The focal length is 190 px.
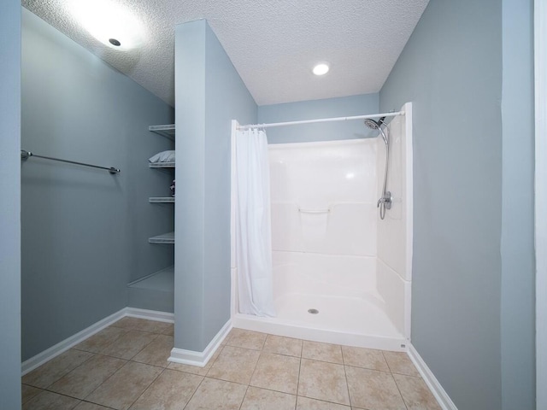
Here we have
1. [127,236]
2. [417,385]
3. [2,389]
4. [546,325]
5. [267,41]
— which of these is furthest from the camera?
[127,236]

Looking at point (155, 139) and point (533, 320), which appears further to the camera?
point (155, 139)

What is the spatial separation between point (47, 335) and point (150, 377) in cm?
79

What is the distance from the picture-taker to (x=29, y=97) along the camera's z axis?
1.18m

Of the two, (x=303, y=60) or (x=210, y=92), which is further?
(x=303, y=60)

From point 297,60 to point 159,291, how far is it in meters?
2.34

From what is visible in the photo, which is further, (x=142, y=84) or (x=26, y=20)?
(x=142, y=84)

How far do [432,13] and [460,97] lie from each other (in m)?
0.62

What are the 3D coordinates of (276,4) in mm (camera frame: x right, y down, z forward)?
(18, -1181, 1111)

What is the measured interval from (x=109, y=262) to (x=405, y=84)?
111 inches

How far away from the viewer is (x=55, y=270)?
1.29 meters

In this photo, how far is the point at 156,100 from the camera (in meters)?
2.12

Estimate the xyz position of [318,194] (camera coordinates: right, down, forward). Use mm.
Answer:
(519, -124, 2180)

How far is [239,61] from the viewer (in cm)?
159

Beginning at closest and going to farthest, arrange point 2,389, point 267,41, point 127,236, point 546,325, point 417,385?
point 2,389, point 546,325, point 417,385, point 267,41, point 127,236

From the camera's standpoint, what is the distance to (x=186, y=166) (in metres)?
1.21

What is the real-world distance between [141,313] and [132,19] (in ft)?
7.48

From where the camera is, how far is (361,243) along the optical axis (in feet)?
6.77

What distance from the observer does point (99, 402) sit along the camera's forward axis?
97cm

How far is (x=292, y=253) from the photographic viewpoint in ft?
7.29

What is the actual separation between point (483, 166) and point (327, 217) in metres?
1.45

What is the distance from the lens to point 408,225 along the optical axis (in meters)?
1.31

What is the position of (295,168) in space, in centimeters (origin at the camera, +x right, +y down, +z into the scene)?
(26, -43, 223)
